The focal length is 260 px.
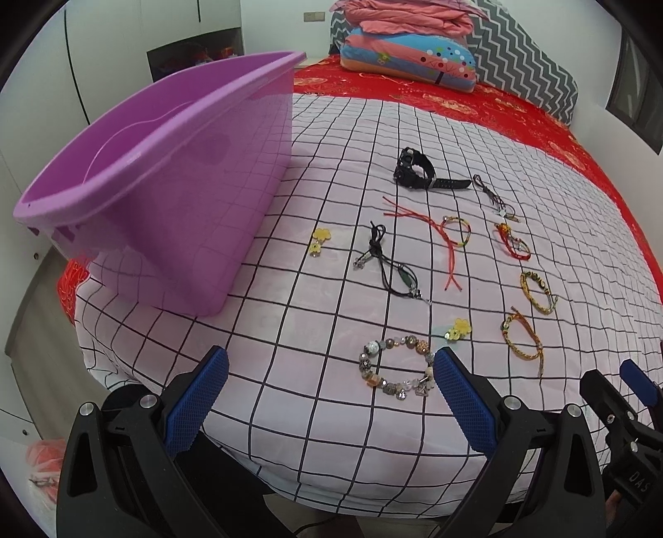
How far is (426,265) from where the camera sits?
0.274 metres

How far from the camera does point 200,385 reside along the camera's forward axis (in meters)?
0.078

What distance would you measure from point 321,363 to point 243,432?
93mm

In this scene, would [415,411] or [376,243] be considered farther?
[376,243]

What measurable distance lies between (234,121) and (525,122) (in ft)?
4.262

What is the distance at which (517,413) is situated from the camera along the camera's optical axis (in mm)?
55

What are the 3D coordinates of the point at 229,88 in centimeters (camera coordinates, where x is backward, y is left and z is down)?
(-12.4, 6.8, -12.5)

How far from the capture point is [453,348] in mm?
221

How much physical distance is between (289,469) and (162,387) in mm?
138

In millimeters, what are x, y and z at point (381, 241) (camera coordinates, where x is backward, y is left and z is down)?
(-288, -57, -41)

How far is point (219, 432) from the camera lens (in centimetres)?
17.4

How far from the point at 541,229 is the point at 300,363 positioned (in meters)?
0.436

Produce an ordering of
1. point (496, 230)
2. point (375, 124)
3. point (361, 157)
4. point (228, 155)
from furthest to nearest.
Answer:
point (375, 124)
point (361, 157)
point (496, 230)
point (228, 155)

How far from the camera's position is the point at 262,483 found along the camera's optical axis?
17.8 centimetres

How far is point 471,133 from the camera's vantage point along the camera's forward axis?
1.726ft

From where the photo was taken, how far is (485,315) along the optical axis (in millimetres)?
239

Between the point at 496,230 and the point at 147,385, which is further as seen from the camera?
the point at 496,230

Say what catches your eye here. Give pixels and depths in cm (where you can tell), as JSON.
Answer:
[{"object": "black cord necklace", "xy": [390, 265]}, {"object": "checked bedspread", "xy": [331, 124], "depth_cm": 47.0}, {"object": "red string bracelet", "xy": [439, 231]}, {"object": "empty purple tub", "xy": [157, 174]}, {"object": "beaded bracelet", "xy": [395, 368]}]
